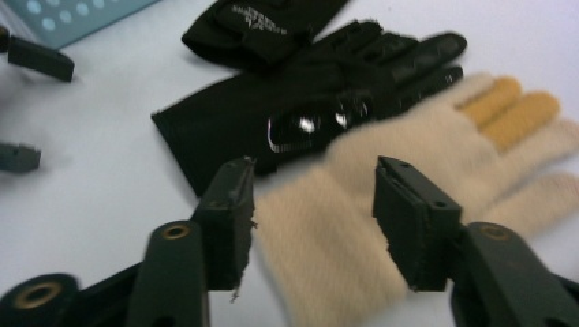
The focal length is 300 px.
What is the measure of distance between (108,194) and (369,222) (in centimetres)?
15.9

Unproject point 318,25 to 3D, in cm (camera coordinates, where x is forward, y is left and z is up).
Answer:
(24.2, -2.4, 11.3)

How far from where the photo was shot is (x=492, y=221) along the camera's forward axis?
14.8cm

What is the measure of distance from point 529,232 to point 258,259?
0.136m

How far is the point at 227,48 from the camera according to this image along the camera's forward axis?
8.61 inches

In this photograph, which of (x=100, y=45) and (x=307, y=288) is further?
(x=100, y=45)

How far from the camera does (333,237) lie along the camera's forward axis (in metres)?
0.140

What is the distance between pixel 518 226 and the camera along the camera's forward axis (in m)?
0.145

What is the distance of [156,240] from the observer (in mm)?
65

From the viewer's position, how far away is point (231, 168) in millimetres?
94

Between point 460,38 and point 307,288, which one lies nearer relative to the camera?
point 307,288

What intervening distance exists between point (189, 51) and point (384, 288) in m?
0.234

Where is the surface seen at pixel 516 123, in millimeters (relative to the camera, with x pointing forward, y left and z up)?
(172, -133, 23)

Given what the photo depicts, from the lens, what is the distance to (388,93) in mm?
190

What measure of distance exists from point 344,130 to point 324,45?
8.2cm

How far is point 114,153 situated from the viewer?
203 millimetres

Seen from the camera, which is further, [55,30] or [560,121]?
[55,30]

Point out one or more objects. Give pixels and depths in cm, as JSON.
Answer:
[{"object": "black glove", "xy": [307, 116], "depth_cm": 18.4}]
